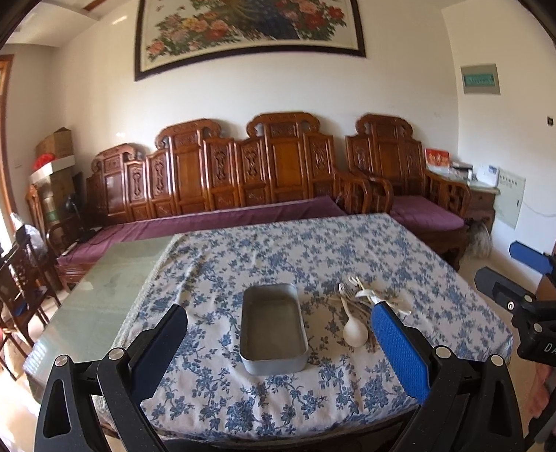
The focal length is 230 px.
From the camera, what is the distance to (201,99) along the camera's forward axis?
142.6 centimetres

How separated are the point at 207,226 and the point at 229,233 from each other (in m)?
0.450

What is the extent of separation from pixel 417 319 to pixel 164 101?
1938mm

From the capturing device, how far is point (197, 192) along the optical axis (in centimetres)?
156.4

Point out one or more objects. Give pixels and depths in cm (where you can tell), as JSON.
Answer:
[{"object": "empty grey metal tin", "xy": [273, 329], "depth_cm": 45.5}, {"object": "glass-topped table", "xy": [95, 293]}, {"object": "white ceramic spoon", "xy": [354, 334], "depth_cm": 39.5}, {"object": "blue-flowered tablecloth", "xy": [316, 249], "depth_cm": 75.6}]

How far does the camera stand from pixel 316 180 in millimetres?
1592

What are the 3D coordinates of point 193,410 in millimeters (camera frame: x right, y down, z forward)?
(-147, 314, 273)

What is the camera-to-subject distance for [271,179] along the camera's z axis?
157.6 centimetres

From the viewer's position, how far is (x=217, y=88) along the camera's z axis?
140.6 cm

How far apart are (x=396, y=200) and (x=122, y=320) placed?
1.682m

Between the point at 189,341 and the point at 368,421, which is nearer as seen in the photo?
the point at 368,421

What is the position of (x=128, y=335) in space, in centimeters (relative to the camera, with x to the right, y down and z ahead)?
(-37.5, 26.5, 42.3)

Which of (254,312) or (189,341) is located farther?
(254,312)

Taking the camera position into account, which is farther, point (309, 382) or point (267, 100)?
point (267, 100)

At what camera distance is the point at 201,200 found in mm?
1575

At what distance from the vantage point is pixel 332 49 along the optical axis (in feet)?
4.314

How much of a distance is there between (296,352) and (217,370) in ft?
0.526

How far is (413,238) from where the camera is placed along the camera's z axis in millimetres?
773
